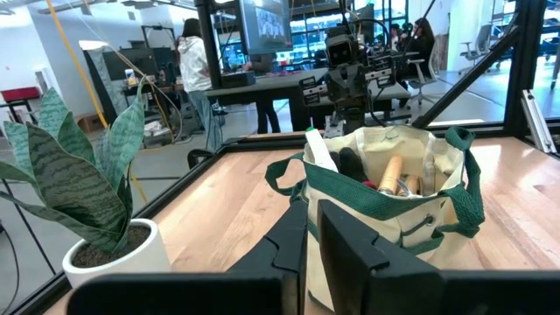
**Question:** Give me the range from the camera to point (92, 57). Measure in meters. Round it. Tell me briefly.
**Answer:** Maybe 4.8 m.

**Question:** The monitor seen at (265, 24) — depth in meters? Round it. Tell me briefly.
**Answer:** Maybe 1.2 m.

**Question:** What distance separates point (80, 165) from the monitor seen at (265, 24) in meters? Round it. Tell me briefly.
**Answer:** It comes to 1.1 m.

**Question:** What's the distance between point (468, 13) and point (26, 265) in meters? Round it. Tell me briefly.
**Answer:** Around 6.6 m.

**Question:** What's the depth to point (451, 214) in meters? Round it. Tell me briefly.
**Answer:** 0.2 m from the camera.

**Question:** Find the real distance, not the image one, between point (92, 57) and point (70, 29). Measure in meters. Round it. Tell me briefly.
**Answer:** Close to 0.7 m.

